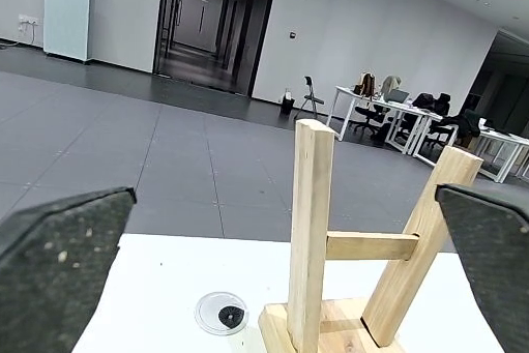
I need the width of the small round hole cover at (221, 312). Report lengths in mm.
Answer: approximately 54 mm
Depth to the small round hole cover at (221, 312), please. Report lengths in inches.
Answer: approximately 13.1 in
